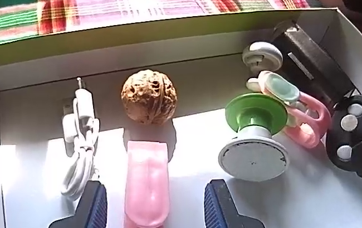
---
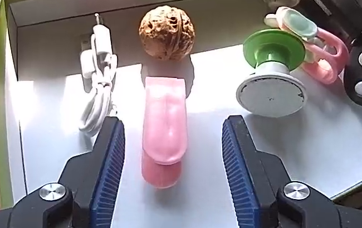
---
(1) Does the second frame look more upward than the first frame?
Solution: No
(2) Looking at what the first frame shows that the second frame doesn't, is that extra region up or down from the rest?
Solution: Up
